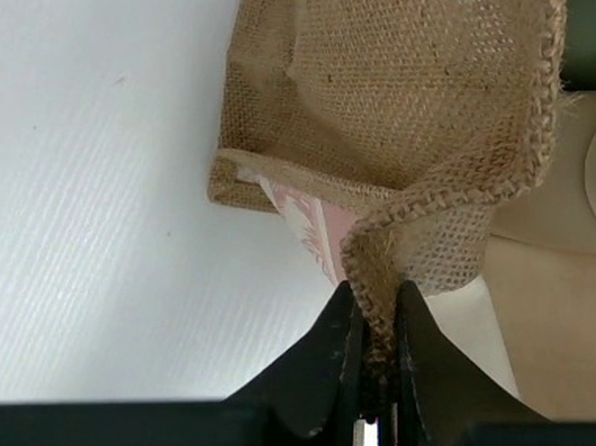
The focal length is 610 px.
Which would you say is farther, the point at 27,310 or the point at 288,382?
the point at 27,310

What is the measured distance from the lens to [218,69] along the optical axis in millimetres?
307

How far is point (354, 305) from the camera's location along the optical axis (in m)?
0.121

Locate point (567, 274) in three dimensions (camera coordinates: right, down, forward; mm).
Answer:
(133, 26, 288)

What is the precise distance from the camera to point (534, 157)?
0.097 m

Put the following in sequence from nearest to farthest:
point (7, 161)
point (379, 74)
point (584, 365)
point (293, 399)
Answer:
point (293, 399) < point (379, 74) < point (584, 365) < point (7, 161)

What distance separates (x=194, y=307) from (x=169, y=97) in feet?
0.342

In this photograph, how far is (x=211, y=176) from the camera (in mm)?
302

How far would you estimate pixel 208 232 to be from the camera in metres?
0.313

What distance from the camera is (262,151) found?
0.975ft

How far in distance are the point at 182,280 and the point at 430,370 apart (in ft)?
0.780

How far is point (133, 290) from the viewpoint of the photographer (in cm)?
31.2

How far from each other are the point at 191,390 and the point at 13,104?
0.162 metres

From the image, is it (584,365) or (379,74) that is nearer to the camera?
(379,74)

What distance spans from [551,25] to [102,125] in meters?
0.251

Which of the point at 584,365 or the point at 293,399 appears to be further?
the point at 584,365

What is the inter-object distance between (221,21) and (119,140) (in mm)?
76

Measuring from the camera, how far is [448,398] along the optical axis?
7.8 centimetres

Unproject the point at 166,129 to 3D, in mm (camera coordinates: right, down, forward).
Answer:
(-63, -46, 307)

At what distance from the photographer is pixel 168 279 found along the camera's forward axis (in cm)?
31.3

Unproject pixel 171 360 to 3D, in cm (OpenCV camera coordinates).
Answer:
(-6.3, 6.9, 31.7)

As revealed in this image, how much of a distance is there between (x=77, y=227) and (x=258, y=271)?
0.089 meters

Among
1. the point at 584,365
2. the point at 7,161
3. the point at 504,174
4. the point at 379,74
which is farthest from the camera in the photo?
the point at 7,161
